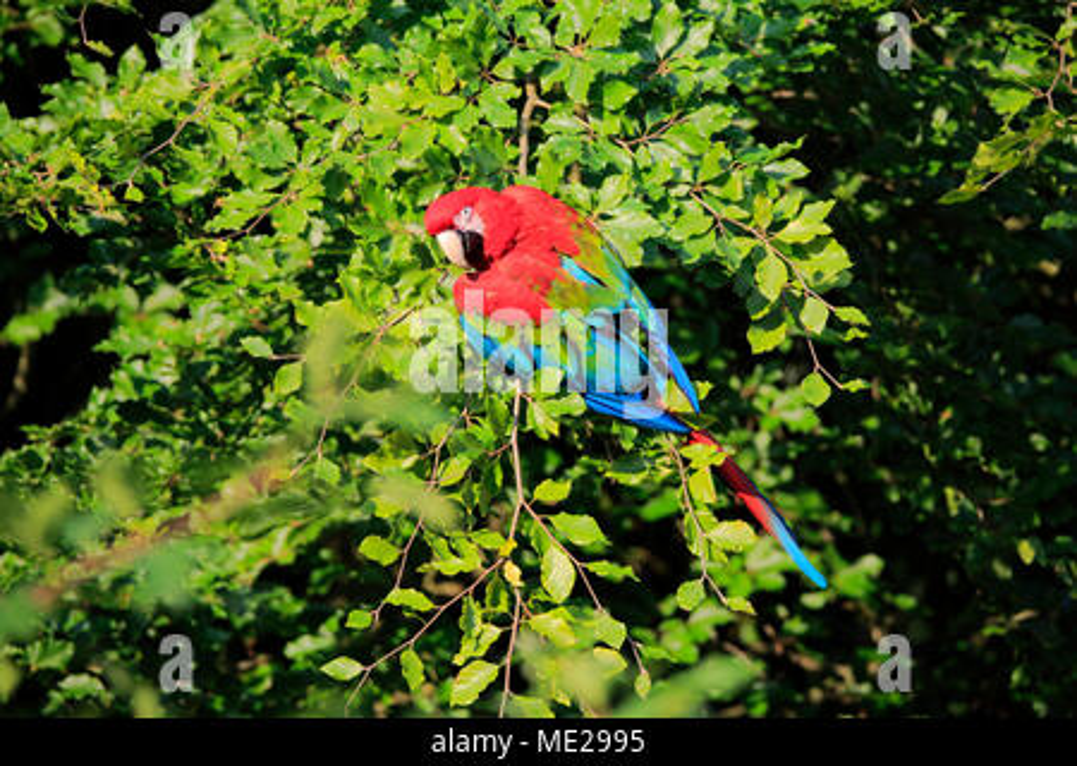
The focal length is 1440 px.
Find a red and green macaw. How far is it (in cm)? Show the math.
Pixel: (580, 293)
Endpoints: (451, 192), (824, 580)
Size in pixels = √((824 - 451)² + (580 - 192)²) = 538 px
Actual size ≈ 77.0 cm
Distance from the camera = focal length · actual size / size in pixels = 1440 · 77.0 / 538 = 206.1 cm
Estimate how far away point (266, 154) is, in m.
2.058
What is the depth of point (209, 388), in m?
2.506
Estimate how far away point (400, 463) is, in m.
1.852
